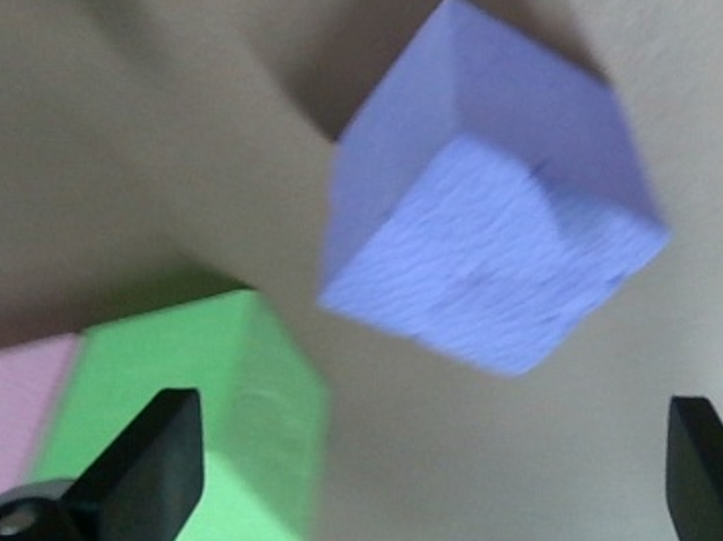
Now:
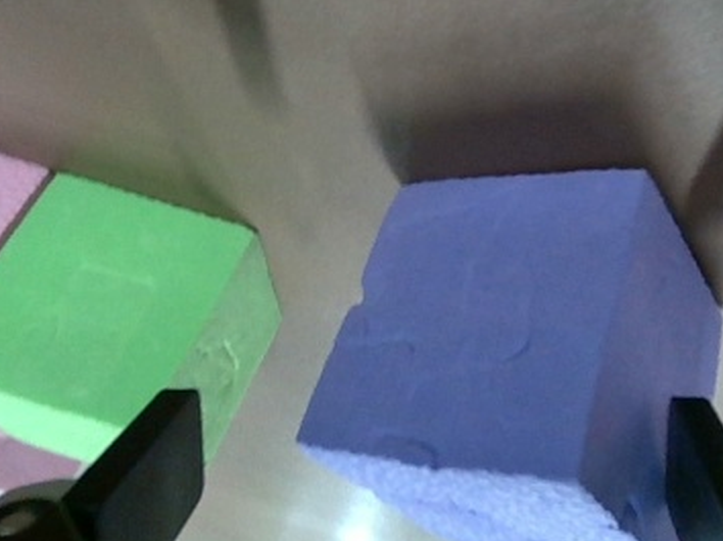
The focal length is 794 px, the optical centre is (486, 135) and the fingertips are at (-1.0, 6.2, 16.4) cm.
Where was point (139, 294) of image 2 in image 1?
[175, 373]
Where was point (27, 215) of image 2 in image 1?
[72, 366]
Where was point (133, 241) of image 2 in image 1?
[157, 340]
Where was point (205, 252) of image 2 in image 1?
[215, 320]
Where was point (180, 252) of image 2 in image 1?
[195, 329]
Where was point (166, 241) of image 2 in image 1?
[181, 328]
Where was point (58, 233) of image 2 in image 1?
[98, 365]
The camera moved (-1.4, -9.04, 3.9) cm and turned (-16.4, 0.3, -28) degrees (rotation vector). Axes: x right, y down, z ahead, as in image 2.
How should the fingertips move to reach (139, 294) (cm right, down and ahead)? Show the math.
Same point in image 1: (175, 373)
Lens distortion: small
Corrected for the turn = (175, 373) rotated by (16.4, -0.3, 28) degrees = (155, -22)
Parallax in y = -22 - 294 = -316 px
Pixels from centre = -22 - 135 = -157 px
Depth = (focal length * move down - pixels from centre * move ahead) / parallax = (794 * (-9.04) - (-157) * 3.9) / (-316) = (-7177.76 - (-612.3)) / (-316) = -6565.46 / (-316) = 20.8 cm
Right of the camera = (x - centre x) * depth / focal length = (139 - 486) * 20.8 / 794 = -9.1 cm
Down from the camera = (y - centre y) * depth / focal length = (294 - 135) * 20.8 / 794 = 4.2 cm
From the fingertips = (right, down, depth) - fingertips = (-9.1, 4.2, 20.8) - (-1.0, 6.2, 16.4) = (-8.1, -2.0, 4.4) cm
Would closing now pinch that exact spot? no
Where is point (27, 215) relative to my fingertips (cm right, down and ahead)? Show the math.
Same point in image 1: (72, 366)
Lens distortion: small
Corrected for the turn = (72, 366) rotated by (16.4, -0.3, 28) degrees = (63, -78)
Parallax in y = -78 - 215 = -293 px
Pixels from centre = -78 - 135 = -213 px
Depth = (focal length * move down - pixels from centre * move ahead) / parallax = (794 * (-9.04) - (-213) * 3.9) / (-293) = (-7177.76 - (-830.7)) / (-293) = -6347.06 / (-293) = 21.7 cm
Right of the camera ~ -12.7 cm
Down from the camera ~ 2.2 cm
From the fingertips = (right, down, depth) - fingertips = (-12.7, 2.2, 21.7) - (-1.0, 6.2, 16.4) = (-11.7, -4.0, 5.3) cm
Would closing now pinch that exact spot? no
